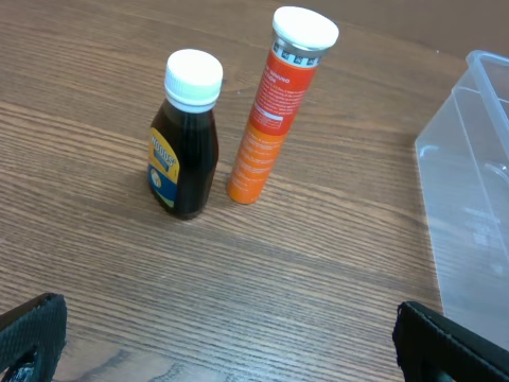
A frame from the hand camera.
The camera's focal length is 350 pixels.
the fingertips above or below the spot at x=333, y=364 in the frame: Above
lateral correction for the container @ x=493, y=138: Right
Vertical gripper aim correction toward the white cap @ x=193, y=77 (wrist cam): Up
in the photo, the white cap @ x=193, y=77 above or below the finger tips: Above
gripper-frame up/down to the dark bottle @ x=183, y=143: 1 centimetre up
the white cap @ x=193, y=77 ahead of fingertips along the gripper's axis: 11 centimetres
